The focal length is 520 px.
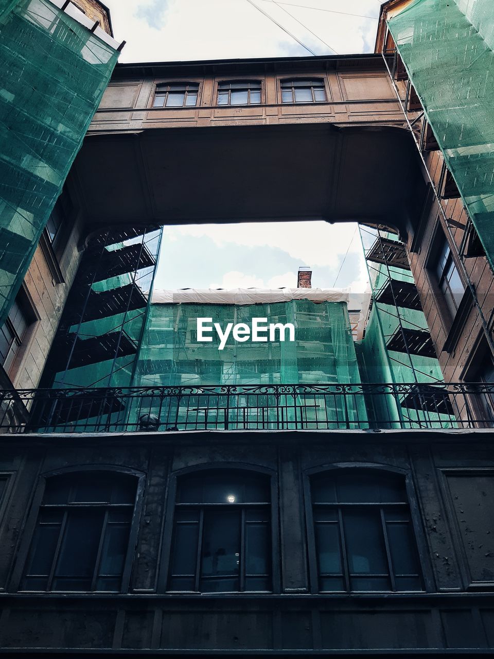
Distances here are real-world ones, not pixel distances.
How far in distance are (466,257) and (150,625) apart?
944 centimetres

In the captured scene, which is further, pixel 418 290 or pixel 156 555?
pixel 418 290

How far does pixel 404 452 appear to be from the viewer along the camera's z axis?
31.1 ft

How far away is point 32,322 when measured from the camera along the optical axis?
14070 millimetres

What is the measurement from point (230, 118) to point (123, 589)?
1427cm

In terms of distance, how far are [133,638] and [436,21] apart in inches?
654

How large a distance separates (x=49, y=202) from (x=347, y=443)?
817 cm

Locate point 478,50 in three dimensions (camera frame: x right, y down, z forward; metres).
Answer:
(5.89, -7.10, 13.32)

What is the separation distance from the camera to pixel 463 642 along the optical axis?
7473mm

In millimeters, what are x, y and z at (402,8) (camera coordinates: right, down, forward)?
(5628, -11638, 18969)

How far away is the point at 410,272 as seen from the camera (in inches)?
783

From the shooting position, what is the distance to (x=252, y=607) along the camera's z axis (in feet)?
26.0

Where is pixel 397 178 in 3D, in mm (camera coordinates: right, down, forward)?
(5046, -5046, 17531)

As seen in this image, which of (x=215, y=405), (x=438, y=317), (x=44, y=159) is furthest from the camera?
(x=215, y=405)

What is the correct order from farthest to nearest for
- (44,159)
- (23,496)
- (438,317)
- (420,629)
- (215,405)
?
(215,405) > (438,317) > (44,159) > (23,496) > (420,629)

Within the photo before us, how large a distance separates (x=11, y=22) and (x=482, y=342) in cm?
1423

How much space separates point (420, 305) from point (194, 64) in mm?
11975

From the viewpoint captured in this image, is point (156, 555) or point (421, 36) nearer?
point (156, 555)

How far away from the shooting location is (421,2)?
15.9 m

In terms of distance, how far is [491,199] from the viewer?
10320 mm

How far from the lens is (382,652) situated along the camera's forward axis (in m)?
7.37

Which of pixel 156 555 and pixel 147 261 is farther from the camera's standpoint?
pixel 147 261

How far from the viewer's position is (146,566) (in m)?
8.38
